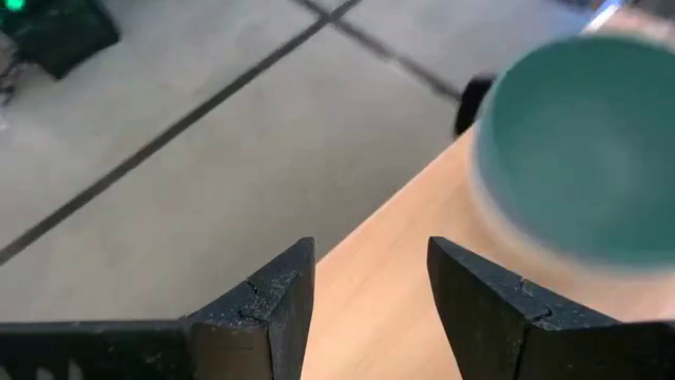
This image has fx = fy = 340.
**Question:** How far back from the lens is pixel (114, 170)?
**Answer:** 165.2 centimetres from the camera.

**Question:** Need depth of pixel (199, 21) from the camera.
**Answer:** Depth: 219.9 centimetres.

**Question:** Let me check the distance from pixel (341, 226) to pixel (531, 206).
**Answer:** ~108.7 centimetres

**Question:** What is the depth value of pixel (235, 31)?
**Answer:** I'd estimate 210.0 centimetres.

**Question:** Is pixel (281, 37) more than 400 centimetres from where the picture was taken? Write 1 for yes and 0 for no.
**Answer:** 0

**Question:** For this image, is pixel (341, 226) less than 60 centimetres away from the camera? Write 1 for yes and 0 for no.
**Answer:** 0

